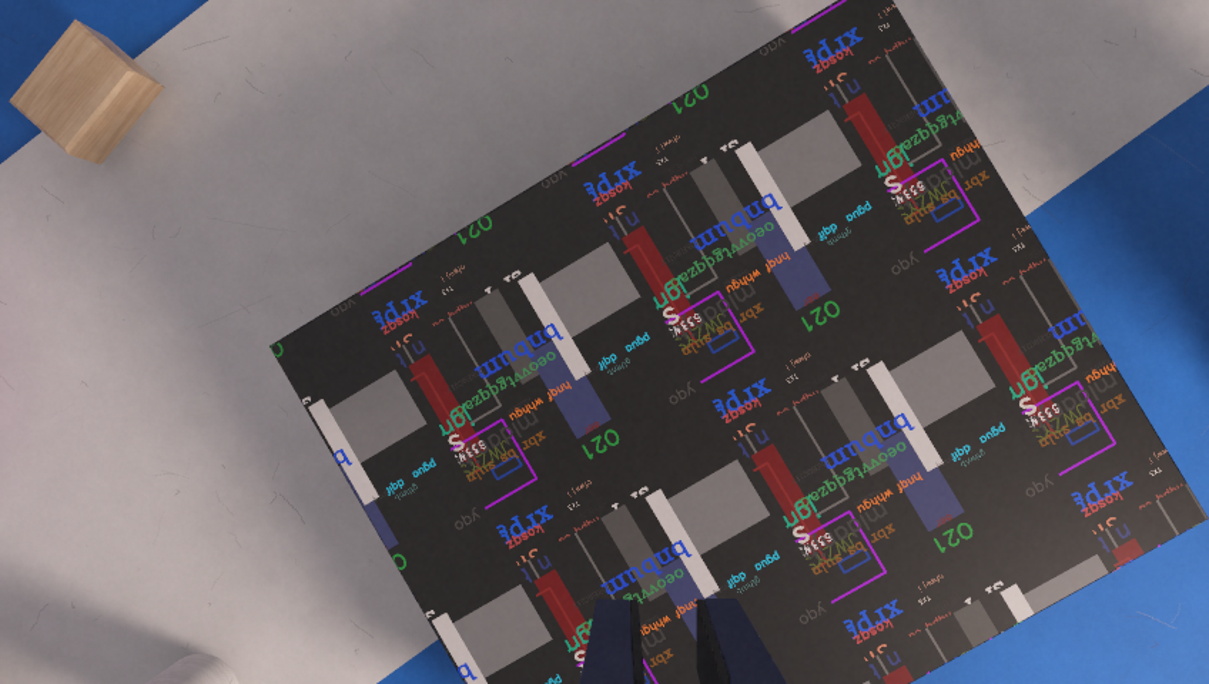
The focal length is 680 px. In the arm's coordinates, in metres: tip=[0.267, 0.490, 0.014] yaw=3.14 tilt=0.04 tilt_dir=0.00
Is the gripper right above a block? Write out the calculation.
Block: pixel (86, 93)
Going straight down, the gripper lands at: (659, 553)
Offset right in the picture ≈ -0.205 m
Offset up in the picture ≈ 0.154 m
Picture right, in the arm's axes = (cos(yaw), sin(yaw)) = (cos(3.14), sin(3.14)) = (-1.000, 0.002)
Picture up, in the arm's axes = (-sin(yaw), cos(yaw)) = (-0.002, -1.000)
Move = offset right × picture right + offset up × picture up = -0.205 × (-1.000, 0.002) + 0.154 × (-0.002, -1.000) = (0.205, -0.154) m
New position = tip + move = (0.267, 0.490) + (0.205, -0.154) = (0.472, 0.336) m
Distance to move = √(0.205² + (-0.154)²) = 0.256 m
Lined up (within 0.02 m)? 0.256 ≥ 0.02, so no
